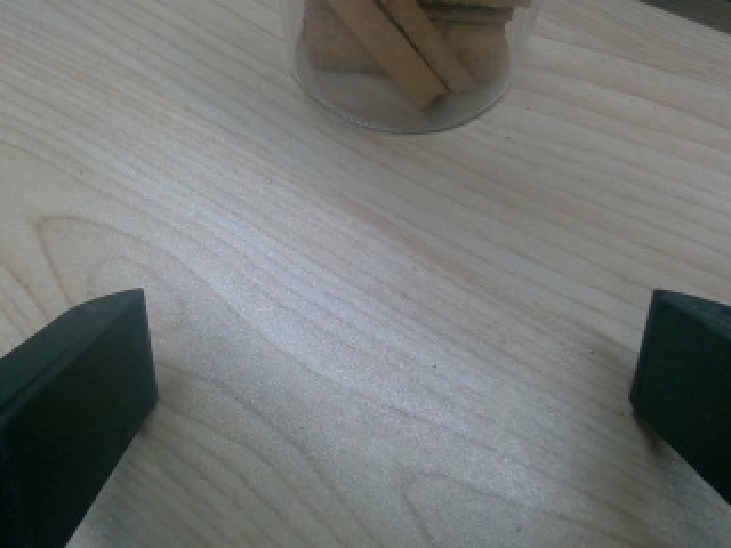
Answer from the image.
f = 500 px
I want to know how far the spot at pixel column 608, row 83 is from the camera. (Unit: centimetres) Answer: Approx. 12.7 cm.
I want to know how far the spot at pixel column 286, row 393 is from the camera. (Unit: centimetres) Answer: Approx. 9.1 cm.
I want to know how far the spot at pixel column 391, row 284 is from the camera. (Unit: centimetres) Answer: Approx. 10.1 cm.
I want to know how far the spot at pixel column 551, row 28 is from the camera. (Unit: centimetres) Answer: Approx. 13.7 cm.
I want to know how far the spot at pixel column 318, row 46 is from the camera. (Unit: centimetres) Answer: Approx. 10.9 cm.
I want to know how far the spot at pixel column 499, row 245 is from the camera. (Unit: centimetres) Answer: Approx. 10.6 cm.
